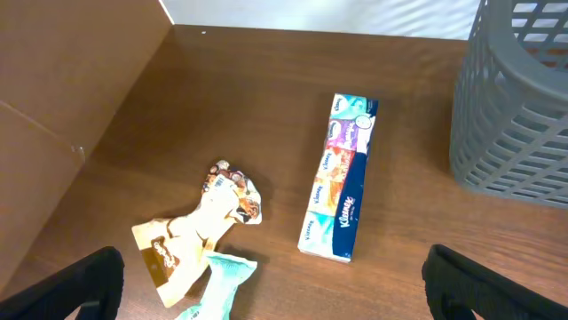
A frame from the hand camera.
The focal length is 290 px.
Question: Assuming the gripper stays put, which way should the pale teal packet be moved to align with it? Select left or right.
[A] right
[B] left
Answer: A

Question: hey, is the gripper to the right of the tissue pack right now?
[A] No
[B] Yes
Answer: A

